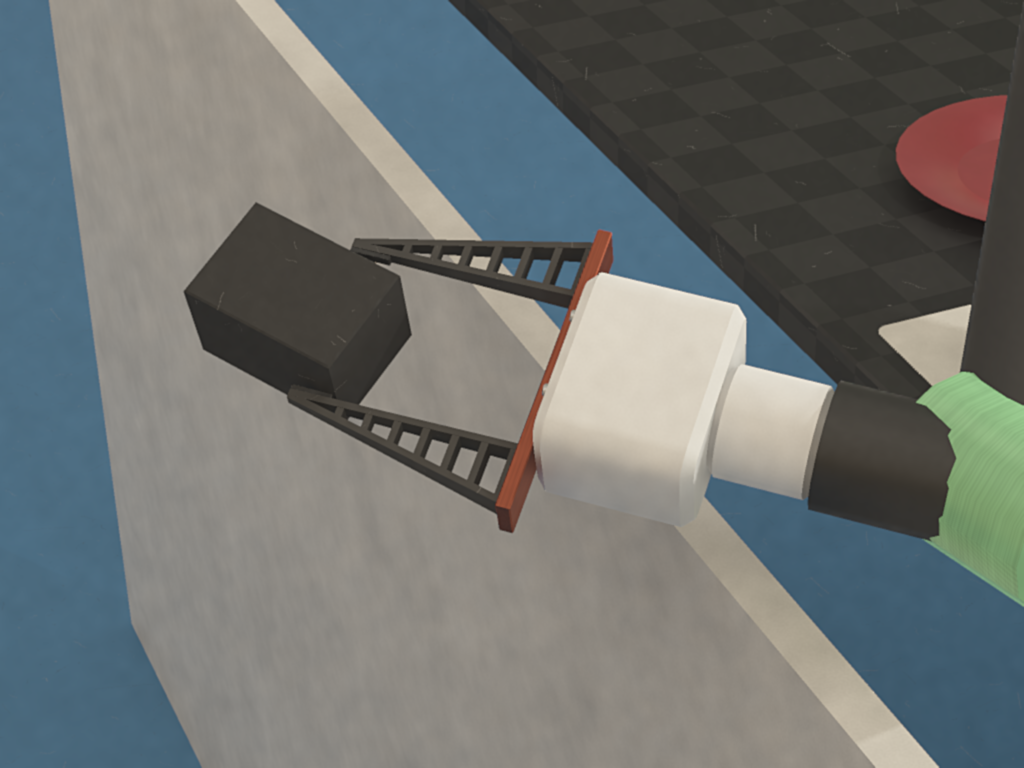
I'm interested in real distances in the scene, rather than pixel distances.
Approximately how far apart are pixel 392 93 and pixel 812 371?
0.837 m

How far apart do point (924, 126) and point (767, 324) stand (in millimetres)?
993

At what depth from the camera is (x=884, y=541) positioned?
238.5 cm

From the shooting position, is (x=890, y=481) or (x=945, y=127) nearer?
(x=890, y=481)

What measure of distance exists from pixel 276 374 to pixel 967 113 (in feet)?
2.969

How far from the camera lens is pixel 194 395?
5.899ft

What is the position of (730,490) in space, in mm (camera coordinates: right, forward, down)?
(217, 2461, 106)

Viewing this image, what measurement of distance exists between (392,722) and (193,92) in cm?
42.2

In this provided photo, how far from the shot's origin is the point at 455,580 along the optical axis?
1293 mm

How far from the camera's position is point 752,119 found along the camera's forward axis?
1.783 metres

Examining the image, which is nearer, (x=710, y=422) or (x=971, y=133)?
(x=710, y=422)

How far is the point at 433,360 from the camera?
4.064 feet

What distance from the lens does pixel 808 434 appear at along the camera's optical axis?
911mm

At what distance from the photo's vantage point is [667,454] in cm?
90.6

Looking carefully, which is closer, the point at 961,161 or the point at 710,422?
the point at 710,422

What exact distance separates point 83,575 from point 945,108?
1013 millimetres

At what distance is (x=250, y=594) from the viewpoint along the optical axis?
177.9cm

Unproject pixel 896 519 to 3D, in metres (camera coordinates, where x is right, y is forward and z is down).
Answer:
(0.141, 0.911, 0.050)

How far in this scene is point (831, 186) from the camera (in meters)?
1.696

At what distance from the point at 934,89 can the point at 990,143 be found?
9.8 cm

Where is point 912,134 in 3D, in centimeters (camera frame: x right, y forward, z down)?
(27.9, 172.7, -17.4)
